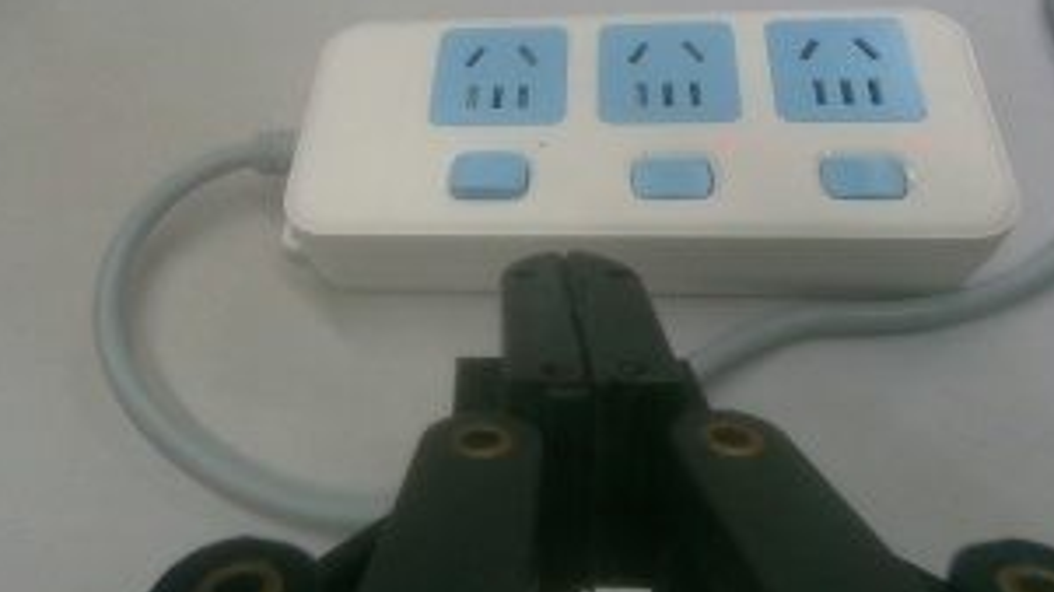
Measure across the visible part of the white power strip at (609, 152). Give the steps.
Actual size ≈ 16.3 cm
Opposite edges: (299, 152), (1003, 152)
Size in the image = 1003 - 299 = 704 px
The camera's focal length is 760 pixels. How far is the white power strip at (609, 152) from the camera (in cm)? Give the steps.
Distance = focal length · actual size / size in the image = 760 · 16.3 / 704 = 17.6 cm
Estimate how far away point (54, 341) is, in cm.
20.2
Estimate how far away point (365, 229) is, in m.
0.174
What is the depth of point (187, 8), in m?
0.265
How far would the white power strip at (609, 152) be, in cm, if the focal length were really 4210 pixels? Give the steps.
Distance = focal length · actual size / size in the image = 4210 · 16.3 / 704 = 97.5 cm
